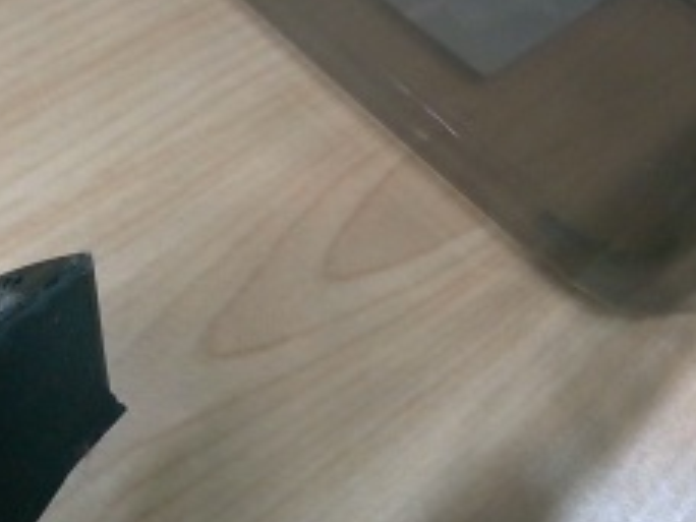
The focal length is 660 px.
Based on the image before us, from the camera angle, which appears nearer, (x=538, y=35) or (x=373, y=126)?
(x=373, y=126)

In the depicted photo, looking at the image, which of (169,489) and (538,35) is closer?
(169,489)

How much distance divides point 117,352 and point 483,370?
7.1 cm

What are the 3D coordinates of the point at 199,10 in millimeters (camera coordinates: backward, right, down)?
(-169, -38, -64)

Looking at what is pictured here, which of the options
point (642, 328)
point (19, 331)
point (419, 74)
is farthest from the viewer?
point (419, 74)

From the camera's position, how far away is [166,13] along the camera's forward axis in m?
0.17

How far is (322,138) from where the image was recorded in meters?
0.16

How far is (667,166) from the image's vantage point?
169 millimetres

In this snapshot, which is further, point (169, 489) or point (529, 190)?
point (529, 190)

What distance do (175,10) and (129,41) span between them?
0.051 ft

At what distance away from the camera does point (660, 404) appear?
136 millimetres

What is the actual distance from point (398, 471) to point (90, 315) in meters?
0.07

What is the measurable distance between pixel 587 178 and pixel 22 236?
0.13 metres

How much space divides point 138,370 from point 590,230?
105mm

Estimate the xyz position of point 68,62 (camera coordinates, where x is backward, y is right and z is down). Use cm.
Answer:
(-15.5, -6.5, -4.6)

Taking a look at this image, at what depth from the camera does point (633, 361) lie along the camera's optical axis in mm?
140

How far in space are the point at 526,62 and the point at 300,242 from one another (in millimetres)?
87

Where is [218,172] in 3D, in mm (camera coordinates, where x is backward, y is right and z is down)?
(-146, -28, -19)

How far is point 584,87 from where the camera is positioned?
17.9cm

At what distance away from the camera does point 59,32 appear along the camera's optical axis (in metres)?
0.16

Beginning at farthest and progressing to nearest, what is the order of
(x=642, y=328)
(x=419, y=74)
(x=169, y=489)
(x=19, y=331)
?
(x=419, y=74) > (x=642, y=328) > (x=169, y=489) > (x=19, y=331)

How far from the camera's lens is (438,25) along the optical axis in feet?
0.59

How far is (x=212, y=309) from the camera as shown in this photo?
130 mm
